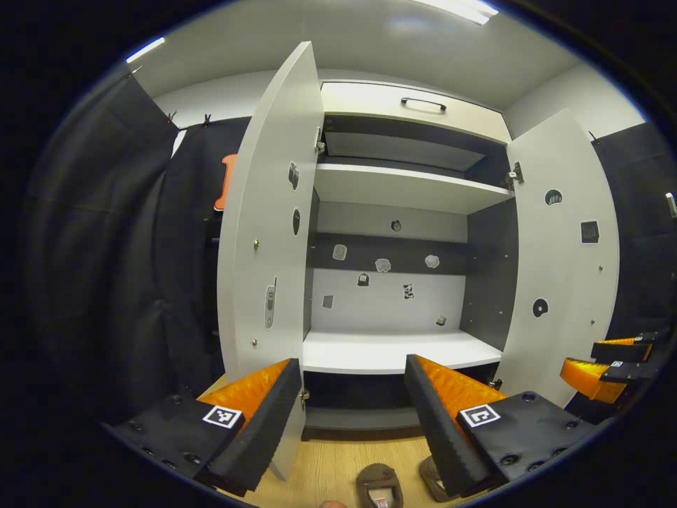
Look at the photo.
**Question:** how far apart the dark handle at x=424, y=104 and the point at x=509, y=276
Report lengths in cm.
**Answer:** 55.1 cm

**Question:** How far away from the viewer does the dark handle at x=424, y=104 sit? Report lengths in cm.
**Answer:** 44.0 cm

**Question:** From this vantage point, how far off is the point at x=314, y=108? Report lengths in cm.
**Answer:** 33.5 cm

**Question:** If I drew a straight line from the point at x=273, y=413 to the point at x=458, y=171, how long would it be? Report lengths in cm.
**Answer:** 86.9 cm

